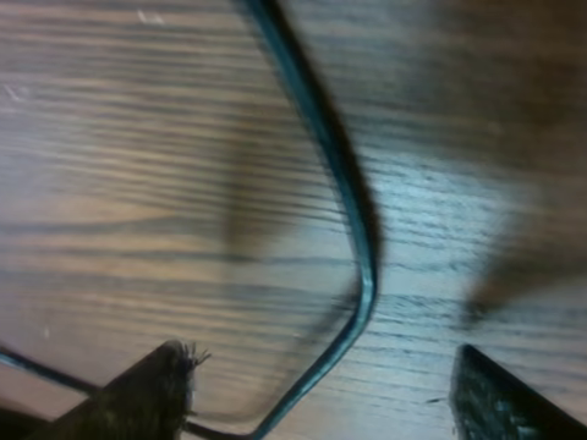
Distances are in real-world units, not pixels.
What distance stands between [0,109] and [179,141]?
0.154 feet

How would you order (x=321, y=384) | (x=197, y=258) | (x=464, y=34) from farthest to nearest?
(x=321, y=384), (x=197, y=258), (x=464, y=34)

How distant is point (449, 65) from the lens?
0.206ft

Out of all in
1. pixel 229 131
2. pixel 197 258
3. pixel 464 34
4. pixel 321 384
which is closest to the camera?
pixel 464 34

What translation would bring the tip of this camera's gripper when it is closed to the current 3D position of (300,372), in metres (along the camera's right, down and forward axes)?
(-0.006, 0.019, 0.045)

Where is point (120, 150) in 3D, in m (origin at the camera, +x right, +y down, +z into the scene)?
(-0.041, -0.016, 0.098)

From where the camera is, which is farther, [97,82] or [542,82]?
[97,82]

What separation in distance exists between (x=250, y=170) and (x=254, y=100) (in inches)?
0.66

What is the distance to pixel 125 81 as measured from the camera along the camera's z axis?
8.4cm

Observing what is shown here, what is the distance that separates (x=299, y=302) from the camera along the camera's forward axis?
0.377 ft

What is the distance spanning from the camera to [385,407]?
139 mm

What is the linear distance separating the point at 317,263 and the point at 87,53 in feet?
0.223

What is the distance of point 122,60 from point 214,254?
5.3 cm

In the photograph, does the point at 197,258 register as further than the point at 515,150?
Yes

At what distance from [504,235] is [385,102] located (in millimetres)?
38

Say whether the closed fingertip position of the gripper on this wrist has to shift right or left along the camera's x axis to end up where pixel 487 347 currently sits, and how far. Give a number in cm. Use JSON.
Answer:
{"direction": "right", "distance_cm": 4.5}

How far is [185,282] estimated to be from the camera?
0.125 metres

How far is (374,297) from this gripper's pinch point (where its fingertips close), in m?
0.021

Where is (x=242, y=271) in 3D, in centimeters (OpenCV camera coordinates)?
(-1.4, 1.5, 11.3)

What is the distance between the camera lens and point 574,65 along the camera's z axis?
57 millimetres

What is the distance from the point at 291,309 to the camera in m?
0.118

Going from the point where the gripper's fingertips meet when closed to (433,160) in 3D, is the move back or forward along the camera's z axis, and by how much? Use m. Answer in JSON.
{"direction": "back", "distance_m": 0.020}

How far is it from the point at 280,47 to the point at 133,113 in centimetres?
3.9

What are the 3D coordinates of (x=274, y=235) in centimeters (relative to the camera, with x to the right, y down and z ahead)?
(-0.4, 0.4, 10.0)

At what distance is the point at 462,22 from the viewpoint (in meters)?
0.058

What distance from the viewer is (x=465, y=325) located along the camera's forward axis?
10.1 centimetres
